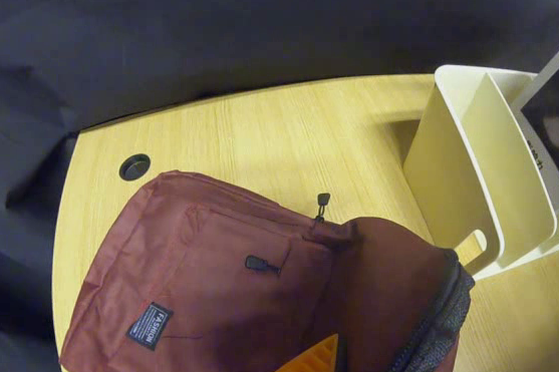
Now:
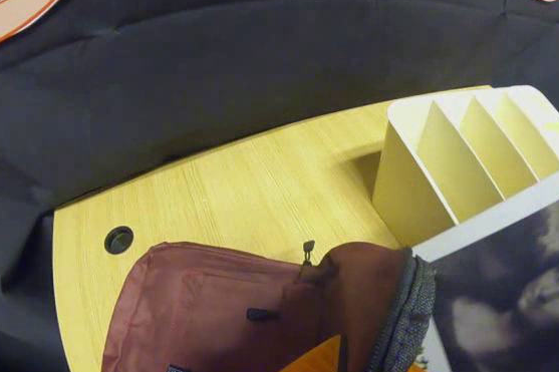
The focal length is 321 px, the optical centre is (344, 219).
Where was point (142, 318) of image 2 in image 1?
[134, 247]
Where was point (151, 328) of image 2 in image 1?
[141, 259]
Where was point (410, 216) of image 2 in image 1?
[441, 187]
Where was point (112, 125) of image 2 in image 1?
[149, 55]
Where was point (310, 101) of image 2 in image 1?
[358, 58]
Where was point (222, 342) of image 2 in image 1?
[210, 284]
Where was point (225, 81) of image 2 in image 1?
[272, 23]
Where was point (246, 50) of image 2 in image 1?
out of view
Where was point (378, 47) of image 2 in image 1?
[437, 13]
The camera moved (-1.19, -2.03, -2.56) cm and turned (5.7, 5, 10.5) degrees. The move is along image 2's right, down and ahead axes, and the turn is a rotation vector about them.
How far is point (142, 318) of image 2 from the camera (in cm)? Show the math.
Match in image 1: (134, 247)
Lens distortion: too large to triangulate
Depth ≈ 29.2 cm
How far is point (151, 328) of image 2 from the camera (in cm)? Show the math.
Match in image 1: (141, 259)
Lens distortion: too large to triangulate
Depth ≈ 29.0 cm
